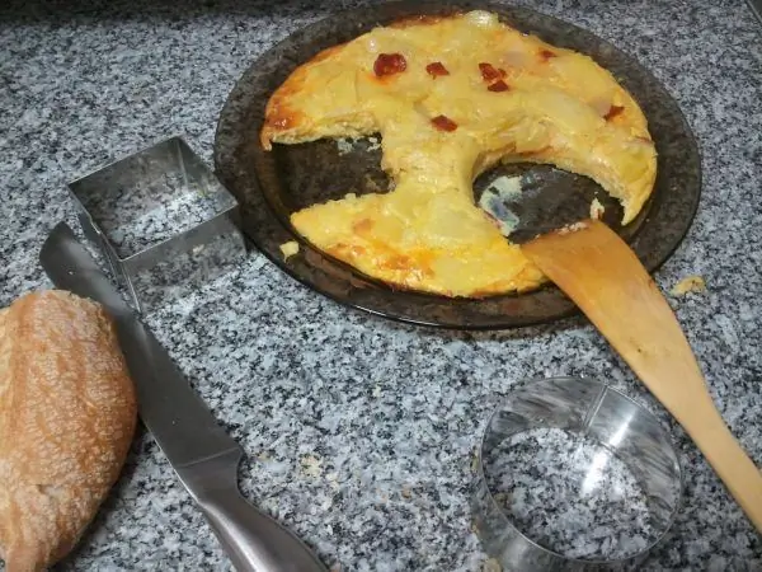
### Depth to point 433,104, please.
(A) 31.6 cm
(B) 15.2 cm
(C) 65.8 cm
C

### So how far is point 88,275 from the square metal mold at 160,221?
(A) 10.7 cm
(B) 5.6 cm
B

### How far do you reckon point 426,257 is from point 433,104?
(A) 16.1 cm
(B) 11.2 cm
(C) 7.8 cm
(D) 5.4 cm
B

